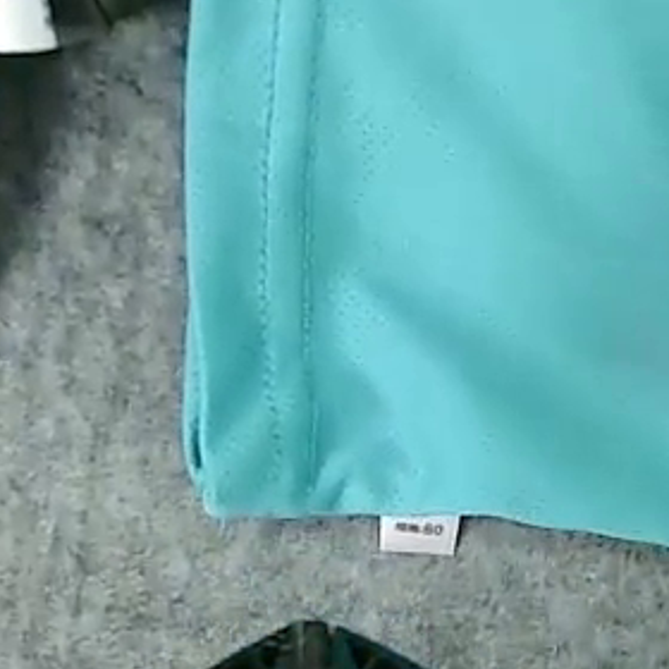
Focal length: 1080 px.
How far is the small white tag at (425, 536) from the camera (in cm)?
20.5
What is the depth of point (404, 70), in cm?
17.3
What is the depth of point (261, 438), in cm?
18.8
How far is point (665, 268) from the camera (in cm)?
18.3
